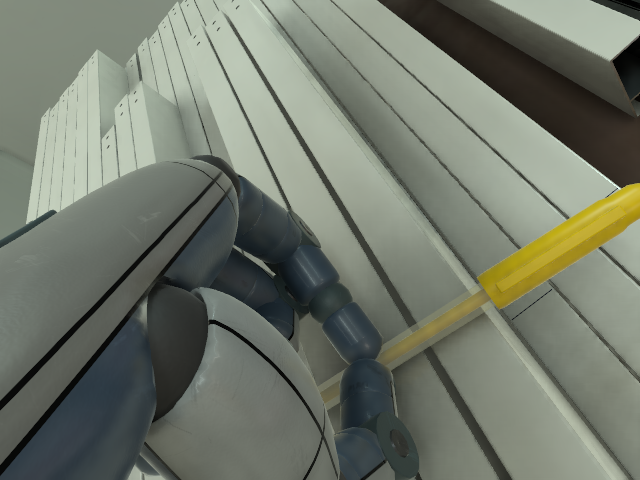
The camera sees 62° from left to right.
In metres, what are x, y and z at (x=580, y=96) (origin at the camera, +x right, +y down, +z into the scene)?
(0.127, -0.070, 0.262)

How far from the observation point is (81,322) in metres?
0.07

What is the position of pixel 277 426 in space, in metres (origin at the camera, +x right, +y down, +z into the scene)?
(-0.007, 0.030, 0.085)

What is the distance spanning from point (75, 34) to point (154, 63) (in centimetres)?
202.3

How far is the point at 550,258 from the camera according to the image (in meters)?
0.14

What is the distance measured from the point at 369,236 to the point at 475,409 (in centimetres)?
7.6

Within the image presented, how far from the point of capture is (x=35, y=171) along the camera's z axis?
1.881ft

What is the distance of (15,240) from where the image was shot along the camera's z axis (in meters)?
0.08

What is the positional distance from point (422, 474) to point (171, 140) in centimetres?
34.0

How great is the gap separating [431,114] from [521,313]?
0.12 metres

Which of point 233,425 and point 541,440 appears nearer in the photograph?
point 233,425

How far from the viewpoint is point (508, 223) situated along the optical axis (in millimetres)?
210

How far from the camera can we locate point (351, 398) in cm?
14.3

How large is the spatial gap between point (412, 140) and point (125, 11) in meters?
2.42

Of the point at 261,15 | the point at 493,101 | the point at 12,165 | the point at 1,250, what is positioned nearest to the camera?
the point at 1,250

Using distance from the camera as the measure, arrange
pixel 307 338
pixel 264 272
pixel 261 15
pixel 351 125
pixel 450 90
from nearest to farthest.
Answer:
pixel 264 272 < pixel 307 338 < pixel 450 90 < pixel 351 125 < pixel 261 15

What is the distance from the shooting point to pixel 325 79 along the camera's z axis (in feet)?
1.14

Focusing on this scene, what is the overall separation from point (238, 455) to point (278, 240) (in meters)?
0.08

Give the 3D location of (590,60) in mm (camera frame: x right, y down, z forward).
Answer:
(115, -76, 228)

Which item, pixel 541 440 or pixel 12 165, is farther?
pixel 12 165

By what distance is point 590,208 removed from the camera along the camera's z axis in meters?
0.14

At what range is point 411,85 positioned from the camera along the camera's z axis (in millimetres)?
286

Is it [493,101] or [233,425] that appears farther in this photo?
[493,101]
